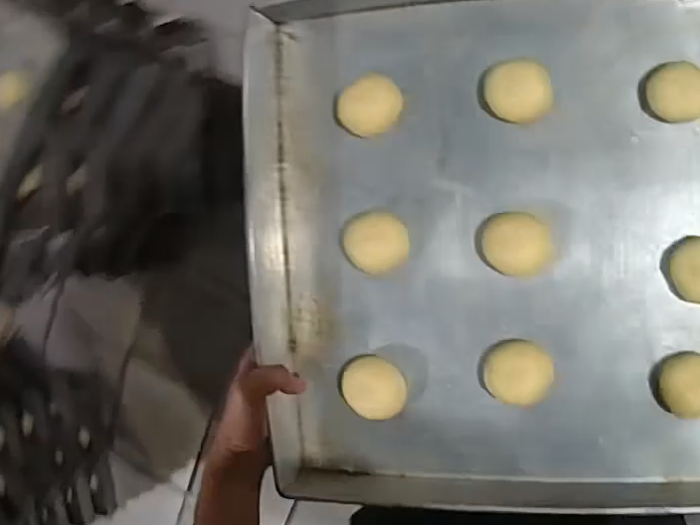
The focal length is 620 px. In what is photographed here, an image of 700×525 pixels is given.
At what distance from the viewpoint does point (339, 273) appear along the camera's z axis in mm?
549

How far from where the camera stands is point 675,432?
471mm

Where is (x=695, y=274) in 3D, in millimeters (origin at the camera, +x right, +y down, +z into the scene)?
(270, 3, 434)

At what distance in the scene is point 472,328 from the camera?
52.5 cm

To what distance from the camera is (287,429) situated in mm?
559

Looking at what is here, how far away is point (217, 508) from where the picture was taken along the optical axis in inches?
18.61

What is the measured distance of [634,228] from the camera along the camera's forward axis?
0.477 meters

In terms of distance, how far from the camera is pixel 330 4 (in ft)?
1.740

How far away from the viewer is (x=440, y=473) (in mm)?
552

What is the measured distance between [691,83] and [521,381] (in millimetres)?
295

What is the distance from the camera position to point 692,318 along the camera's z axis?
46.3 centimetres

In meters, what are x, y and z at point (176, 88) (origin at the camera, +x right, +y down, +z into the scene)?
(-0.332, -0.334, 1.119)

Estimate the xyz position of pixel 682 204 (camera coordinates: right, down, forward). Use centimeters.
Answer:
(27.2, -5.5, 46.1)
